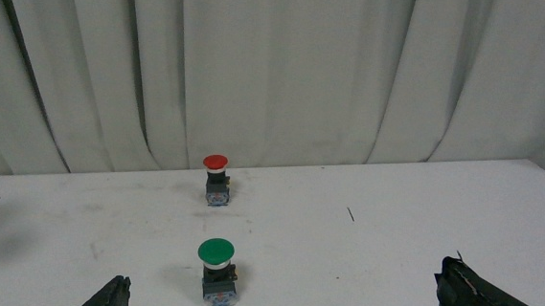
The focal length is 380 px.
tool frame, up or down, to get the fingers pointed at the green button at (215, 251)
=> It's down in the gripper's frame.
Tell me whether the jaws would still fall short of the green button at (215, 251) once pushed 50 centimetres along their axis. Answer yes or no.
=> No
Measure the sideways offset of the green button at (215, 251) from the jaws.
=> Looks like 3.3 centimetres to the left.
